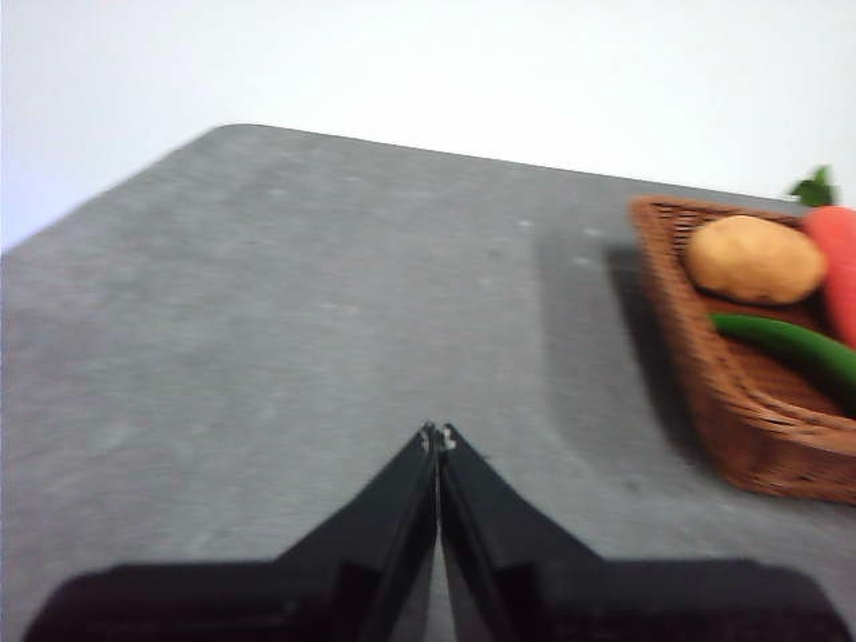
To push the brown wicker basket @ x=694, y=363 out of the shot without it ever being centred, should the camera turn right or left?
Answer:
left
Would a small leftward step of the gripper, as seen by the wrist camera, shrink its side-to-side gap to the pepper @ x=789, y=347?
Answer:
no
